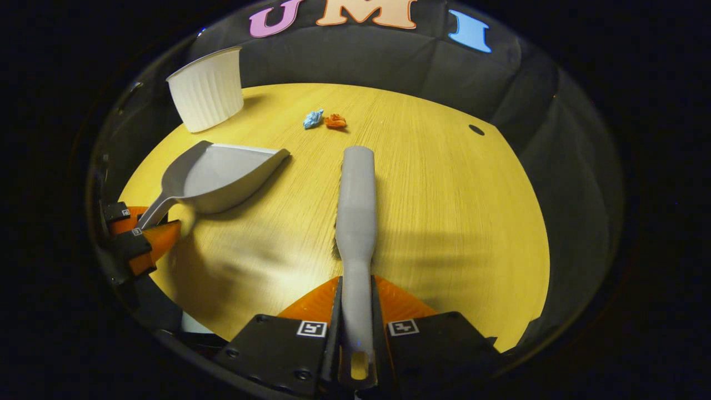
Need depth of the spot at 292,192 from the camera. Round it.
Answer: approximately 22 centimeters
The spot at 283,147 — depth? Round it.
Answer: approximately 27 centimeters
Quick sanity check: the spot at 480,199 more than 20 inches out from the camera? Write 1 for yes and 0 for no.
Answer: 0
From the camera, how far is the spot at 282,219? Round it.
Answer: approximately 19 centimeters
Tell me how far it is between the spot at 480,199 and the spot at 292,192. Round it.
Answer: approximately 29 centimeters
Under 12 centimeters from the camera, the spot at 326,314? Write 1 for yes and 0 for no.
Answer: 1
